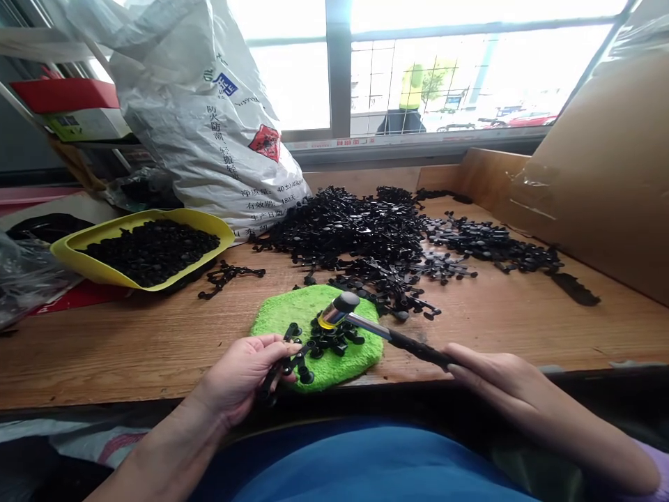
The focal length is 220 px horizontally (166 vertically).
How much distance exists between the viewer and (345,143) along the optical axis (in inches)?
29.93

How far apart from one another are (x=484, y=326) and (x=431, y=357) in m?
0.164

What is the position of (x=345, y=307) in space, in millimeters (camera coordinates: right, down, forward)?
(10, 75, 218)

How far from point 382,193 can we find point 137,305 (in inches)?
30.02

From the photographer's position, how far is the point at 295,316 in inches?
12.94

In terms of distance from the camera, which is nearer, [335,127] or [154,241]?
[154,241]

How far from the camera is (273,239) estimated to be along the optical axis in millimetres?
562

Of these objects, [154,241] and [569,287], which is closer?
[569,287]

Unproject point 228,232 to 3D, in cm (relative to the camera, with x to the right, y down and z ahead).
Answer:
(-24.8, -5.6, 49.7)

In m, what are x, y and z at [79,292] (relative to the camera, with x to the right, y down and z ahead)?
(-0.530, 0.116, 0.423)

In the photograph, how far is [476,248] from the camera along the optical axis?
0.491 m

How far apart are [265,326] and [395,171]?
0.849 metres

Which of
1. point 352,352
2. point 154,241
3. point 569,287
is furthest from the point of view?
point 154,241

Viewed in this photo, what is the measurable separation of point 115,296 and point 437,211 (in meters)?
0.875

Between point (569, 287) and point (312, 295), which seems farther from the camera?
point (569, 287)

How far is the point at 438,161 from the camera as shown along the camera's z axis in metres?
0.848

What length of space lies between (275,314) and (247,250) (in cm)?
28.5

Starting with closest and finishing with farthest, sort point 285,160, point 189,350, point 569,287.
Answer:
point 189,350
point 569,287
point 285,160

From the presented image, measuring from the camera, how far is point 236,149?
1.533ft

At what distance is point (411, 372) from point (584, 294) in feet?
1.160

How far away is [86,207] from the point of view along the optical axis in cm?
56.7

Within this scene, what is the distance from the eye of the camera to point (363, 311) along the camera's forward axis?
0.330 metres

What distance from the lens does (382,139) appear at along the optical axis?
0.765 m
